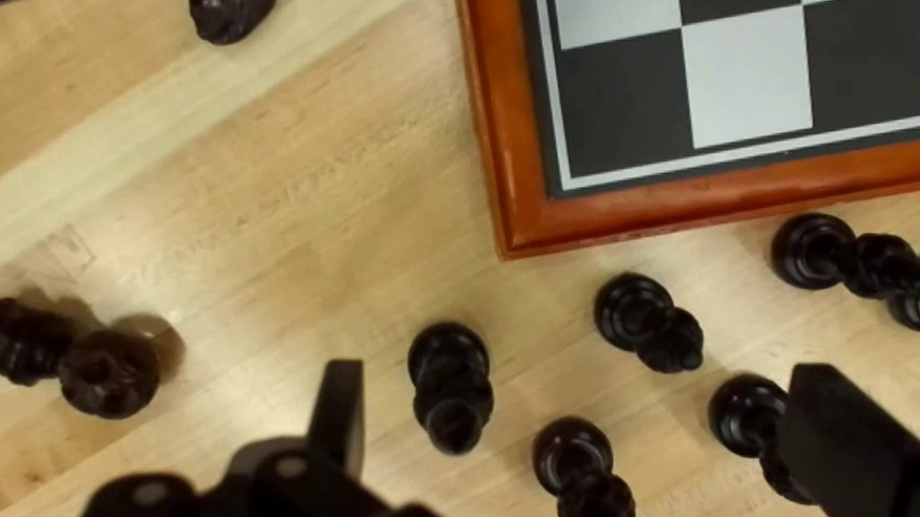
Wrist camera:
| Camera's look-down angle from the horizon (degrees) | 82 |
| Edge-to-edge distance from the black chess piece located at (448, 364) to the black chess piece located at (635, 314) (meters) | 0.041 |
